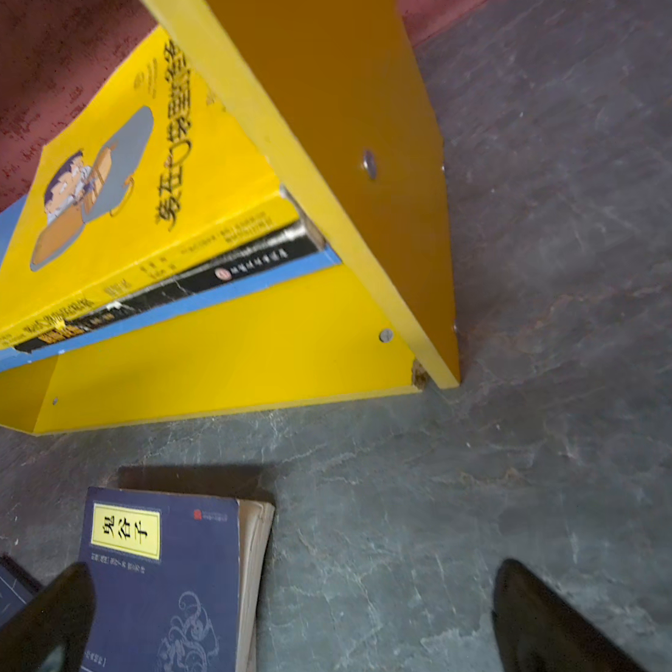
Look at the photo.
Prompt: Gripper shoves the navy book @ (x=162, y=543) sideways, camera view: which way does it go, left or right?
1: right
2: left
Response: 2

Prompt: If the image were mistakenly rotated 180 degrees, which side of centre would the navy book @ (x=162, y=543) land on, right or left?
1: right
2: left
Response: 1

